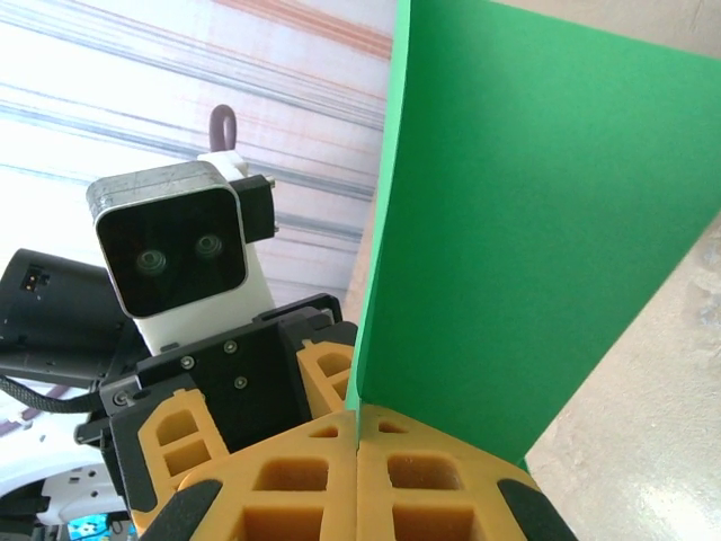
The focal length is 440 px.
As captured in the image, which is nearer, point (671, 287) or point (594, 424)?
point (671, 287)

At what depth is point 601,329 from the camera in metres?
0.079

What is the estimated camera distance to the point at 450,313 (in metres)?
0.082

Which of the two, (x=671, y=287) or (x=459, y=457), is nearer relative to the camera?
(x=459, y=457)

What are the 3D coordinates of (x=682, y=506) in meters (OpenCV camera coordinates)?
(0.166, 0.122, 0.226)

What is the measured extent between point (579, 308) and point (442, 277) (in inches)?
0.98

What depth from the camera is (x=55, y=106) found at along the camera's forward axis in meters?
0.571

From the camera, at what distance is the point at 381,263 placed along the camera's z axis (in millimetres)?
78

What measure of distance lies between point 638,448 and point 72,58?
2.323ft

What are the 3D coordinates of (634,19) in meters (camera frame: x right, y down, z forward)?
(0.185, -0.166, 0.294)

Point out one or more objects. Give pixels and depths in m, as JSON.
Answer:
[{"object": "paper", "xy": [530, 225], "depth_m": 0.075}]

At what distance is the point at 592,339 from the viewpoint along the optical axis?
0.263ft

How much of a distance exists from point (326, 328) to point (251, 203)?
0.171 feet

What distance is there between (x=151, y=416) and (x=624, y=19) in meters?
0.366

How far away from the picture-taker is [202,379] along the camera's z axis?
155 millimetres

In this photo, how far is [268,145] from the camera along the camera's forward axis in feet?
2.181

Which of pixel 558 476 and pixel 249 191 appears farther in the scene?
pixel 558 476

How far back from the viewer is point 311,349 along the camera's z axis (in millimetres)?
152
